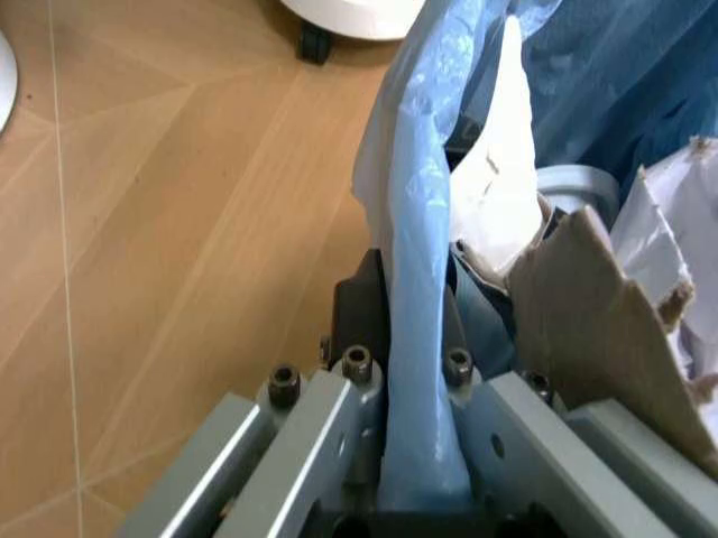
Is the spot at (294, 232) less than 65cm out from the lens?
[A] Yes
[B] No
[A]
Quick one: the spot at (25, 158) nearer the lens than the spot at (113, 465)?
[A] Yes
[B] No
[B]
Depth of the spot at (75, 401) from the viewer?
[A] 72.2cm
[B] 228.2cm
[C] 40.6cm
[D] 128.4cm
[C]
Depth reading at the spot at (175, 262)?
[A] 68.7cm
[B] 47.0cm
[B]
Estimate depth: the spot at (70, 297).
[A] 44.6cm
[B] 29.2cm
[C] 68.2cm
[A]
